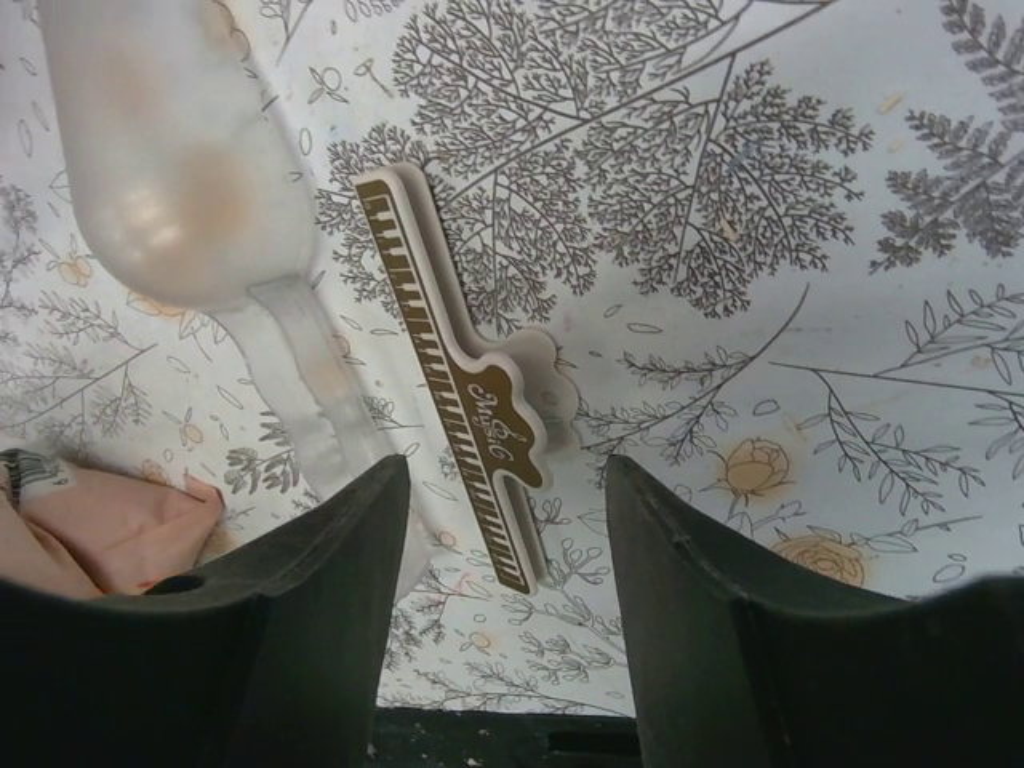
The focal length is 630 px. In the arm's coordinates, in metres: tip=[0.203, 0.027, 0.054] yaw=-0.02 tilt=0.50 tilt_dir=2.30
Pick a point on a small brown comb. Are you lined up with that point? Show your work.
Small brown comb: at (464, 410)
Spot straight below the gripper: (544, 413)
Error right in the image ≈ -0.028 m
Error up in the image ≈ -0.009 m
Image right, in the arm's axes = (cos(yaw), sin(yaw)) = (cos(-0.02), sin(-0.02)) = (1.000, -0.020)
Image up, in the arm's axes = (-sin(yaw), cos(yaw)) = (0.020, 1.000)
Move = error right × image right + error up × image up = -0.028 × (1.000, -0.020) + (-0.009) × (0.020, 1.000) = (-0.028, -0.008) m
Target = tip + move = (0.203, 0.027) + (-0.028, -0.008) = (0.175, 0.019) m
Distance to move = √((-0.028)² + (-0.008)²) = 0.029 m
Lined up (within 0.02 m)? 0.029 ≥ 0.02, so no
